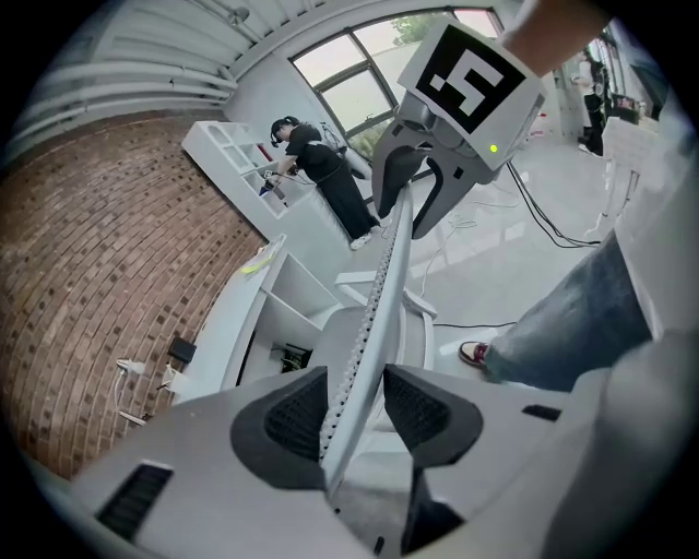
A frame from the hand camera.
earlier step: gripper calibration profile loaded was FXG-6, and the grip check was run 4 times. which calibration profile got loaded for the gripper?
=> the calibration profile loaded was FXG-6.
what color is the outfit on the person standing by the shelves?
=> the person by the shelves is dressed in black.
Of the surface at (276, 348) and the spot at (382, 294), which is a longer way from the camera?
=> The surface at (276, 348).
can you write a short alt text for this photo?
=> a fisheye view of two grippers holding a long pale strip with a bumpy edge in a bright room, with a person working at a shelf behind.
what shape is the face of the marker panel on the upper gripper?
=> roughly square
